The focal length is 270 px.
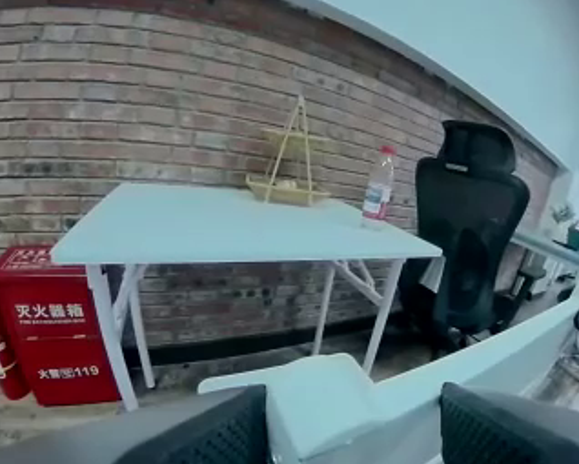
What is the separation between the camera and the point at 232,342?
3.893 ft

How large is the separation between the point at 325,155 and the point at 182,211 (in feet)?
2.099

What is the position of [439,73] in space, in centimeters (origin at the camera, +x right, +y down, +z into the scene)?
(64.5, -74.4, 104.5)

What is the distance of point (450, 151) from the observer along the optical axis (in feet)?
2.919

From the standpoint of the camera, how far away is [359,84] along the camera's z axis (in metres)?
1.024

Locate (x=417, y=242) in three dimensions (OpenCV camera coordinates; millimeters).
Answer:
(333, 26, 665)

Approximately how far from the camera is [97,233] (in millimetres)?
439

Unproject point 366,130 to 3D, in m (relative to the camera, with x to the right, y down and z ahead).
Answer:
(0.312, -0.436, 1.099)

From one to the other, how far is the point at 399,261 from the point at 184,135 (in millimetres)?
781

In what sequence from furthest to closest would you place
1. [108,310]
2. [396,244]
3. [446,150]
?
[446,150] > [396,244] > [108,310]

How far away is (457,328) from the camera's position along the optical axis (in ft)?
3.037

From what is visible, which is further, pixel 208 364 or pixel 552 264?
pixel 552 264

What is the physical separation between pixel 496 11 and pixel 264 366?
82.59 inches

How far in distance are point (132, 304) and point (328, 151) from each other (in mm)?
889

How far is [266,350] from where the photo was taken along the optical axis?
125.4 cm

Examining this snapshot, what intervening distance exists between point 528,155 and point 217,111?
215.9 cm

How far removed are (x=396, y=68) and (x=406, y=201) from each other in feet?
2.078

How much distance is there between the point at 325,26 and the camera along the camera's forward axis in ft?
2.965

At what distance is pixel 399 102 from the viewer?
1109 millimetres

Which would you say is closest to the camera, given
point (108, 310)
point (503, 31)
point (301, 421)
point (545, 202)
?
point (301, 421)

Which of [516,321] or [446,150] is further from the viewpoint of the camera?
[516,321]

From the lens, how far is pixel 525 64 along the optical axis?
1.138 metres

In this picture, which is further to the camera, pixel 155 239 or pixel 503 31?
pixel 503 31
